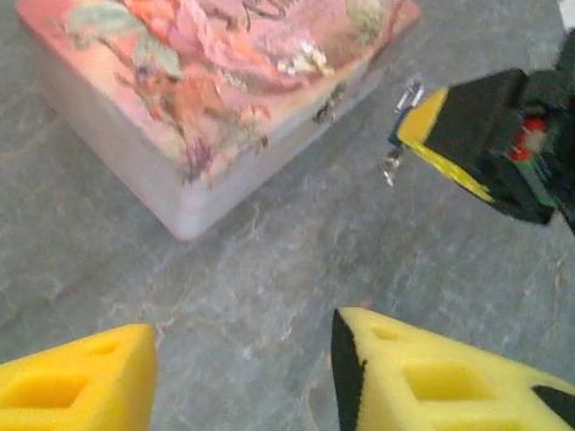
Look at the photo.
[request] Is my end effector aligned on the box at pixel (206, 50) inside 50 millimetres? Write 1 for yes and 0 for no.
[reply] 1
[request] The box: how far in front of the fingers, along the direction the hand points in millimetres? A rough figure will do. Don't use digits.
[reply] two hundred thirty-two millimetres
